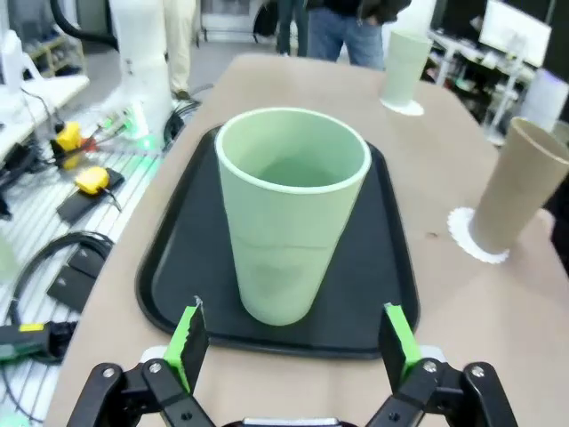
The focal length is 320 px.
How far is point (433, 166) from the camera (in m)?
0.47
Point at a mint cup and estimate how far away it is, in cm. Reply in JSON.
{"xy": [295, 165], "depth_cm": 22.9}
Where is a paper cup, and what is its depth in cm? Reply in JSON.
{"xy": [532, 166], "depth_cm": 25.5}
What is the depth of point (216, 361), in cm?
24.2
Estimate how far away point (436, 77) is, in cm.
265.1
